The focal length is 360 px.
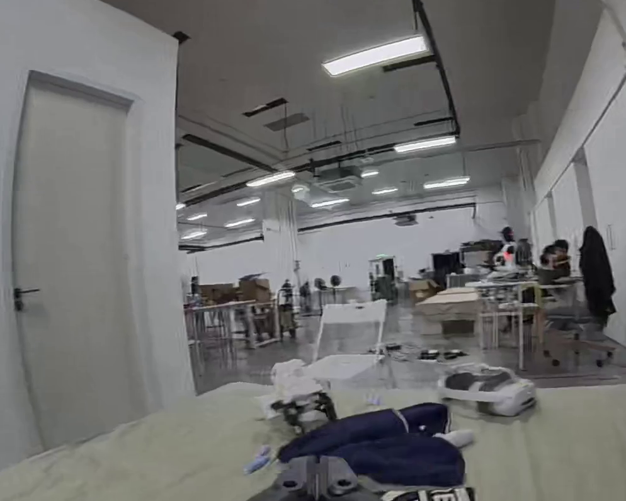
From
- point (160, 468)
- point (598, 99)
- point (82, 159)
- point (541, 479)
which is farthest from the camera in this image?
point (598, 99)

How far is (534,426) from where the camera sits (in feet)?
2.209

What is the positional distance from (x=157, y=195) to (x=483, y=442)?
7.986 ft

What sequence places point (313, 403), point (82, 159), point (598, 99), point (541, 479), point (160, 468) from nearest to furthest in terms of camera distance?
point (541, 479) < point (160, 468) < point (313, 403) < point (82, 159) < point (598, 99)

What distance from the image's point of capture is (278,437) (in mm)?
826

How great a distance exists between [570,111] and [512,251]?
2.382m

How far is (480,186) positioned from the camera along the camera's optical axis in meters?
6.361

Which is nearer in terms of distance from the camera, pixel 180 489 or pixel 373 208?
pixel 180 489

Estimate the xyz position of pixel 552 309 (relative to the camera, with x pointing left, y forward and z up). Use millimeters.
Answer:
(-2183, 2772, -452)

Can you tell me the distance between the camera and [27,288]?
59.73 inches

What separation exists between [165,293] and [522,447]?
7.565 ft

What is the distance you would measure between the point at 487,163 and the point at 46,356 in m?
7.115

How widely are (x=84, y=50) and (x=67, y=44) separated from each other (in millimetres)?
138

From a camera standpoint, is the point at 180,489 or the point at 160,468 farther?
the point at 160,468

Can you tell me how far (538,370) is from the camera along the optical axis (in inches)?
99.05

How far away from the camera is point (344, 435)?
0.667 meters

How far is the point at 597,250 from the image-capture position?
239.0cm

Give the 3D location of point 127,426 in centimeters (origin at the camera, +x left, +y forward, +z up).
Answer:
(61.6, 97.2, -55.3)

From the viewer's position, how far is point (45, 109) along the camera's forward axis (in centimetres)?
168.9

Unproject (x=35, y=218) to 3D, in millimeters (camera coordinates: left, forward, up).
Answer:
(1526, 1617, 245)

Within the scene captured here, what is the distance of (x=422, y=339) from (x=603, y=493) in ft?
13.907

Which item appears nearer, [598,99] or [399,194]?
[598,99]

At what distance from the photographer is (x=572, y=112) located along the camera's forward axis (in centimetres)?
371.6
